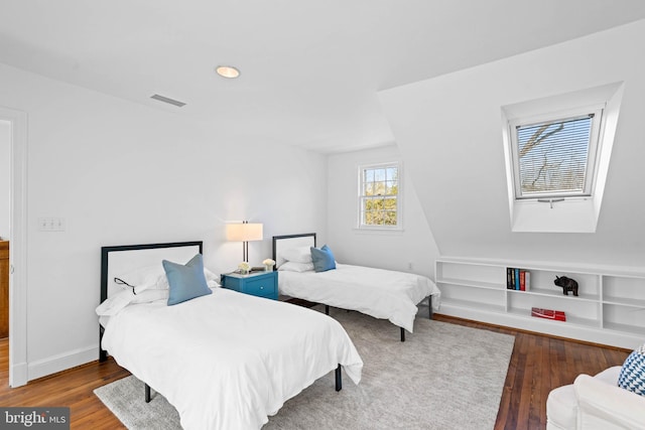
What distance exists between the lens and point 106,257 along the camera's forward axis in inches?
114

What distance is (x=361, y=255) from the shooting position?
537 centimetres

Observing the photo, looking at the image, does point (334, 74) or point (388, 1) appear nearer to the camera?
point (388, 1)

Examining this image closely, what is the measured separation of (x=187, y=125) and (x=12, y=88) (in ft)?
4.72

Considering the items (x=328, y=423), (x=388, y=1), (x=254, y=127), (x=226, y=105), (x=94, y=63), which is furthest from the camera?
(x=254, y=127)

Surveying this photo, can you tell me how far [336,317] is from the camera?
13.7 ft

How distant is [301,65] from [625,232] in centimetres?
348

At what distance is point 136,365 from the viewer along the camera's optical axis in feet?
7.03

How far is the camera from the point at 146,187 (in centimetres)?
325

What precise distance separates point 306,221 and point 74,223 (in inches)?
125

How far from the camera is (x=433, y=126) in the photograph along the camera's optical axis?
3.04 metres

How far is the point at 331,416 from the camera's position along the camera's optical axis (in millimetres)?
2105

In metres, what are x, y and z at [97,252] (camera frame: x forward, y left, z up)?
(2.90, 2.07, -0.34)

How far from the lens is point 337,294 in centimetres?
380

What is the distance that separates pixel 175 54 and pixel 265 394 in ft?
7.52

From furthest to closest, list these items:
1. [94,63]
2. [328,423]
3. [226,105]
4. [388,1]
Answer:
[226,105] > [94,63] > [328,423] > [388,1]

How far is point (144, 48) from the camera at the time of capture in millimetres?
2162

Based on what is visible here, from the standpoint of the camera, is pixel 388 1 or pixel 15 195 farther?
pixel 15 195

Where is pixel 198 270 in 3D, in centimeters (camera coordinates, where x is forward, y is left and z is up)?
(296, 116, -52)

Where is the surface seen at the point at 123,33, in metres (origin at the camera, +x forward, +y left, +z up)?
(1.99, 1.25, 1.14)

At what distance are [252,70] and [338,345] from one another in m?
2.18

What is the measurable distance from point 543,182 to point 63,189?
4.72 metres
